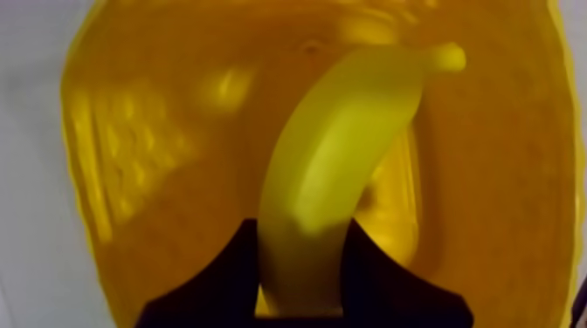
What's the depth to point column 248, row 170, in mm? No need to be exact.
Approx. 202 mm
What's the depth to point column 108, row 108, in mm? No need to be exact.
Approx. 129 mm
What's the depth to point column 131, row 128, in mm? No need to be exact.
Approx. 145 mm
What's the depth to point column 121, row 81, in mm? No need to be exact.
Approx. 133 mm
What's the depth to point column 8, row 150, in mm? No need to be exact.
Approx. 236 mm
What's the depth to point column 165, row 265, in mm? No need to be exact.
Approx. 158 mm
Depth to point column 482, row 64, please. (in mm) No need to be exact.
Approx. 128 mm
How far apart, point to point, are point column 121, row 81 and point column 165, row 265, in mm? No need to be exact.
Approx. 92 mm
